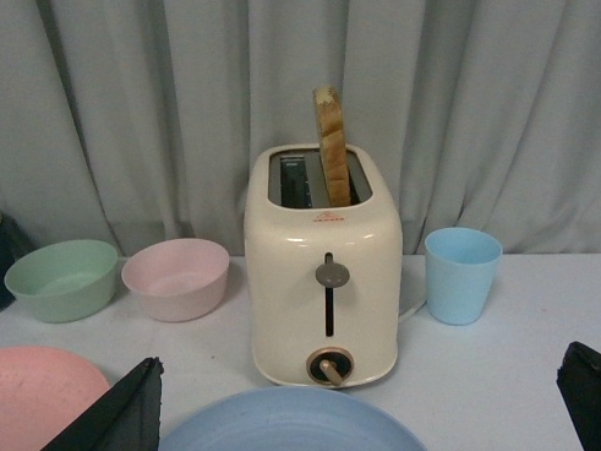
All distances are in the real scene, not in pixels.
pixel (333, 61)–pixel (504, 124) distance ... 0.190 metres
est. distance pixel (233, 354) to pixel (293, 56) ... 0.300 metres
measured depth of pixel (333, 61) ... 0.497 metres
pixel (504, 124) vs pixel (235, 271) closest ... pixel (504, 124)
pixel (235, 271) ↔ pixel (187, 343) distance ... 0.133 metres
